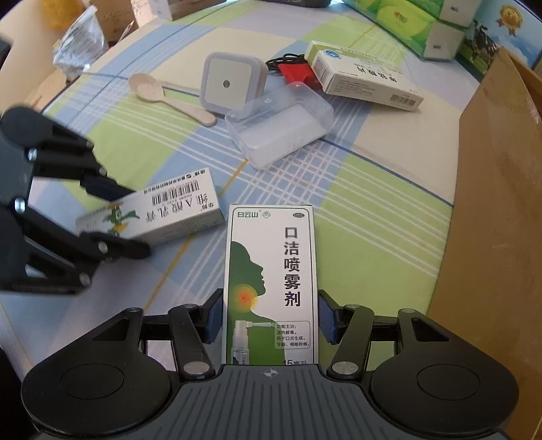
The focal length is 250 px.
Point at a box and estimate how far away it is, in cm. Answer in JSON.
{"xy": [270, 326], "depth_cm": 12.2}
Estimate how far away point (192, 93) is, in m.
0.249
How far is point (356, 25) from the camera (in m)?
0.314
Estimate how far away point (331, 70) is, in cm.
18.6
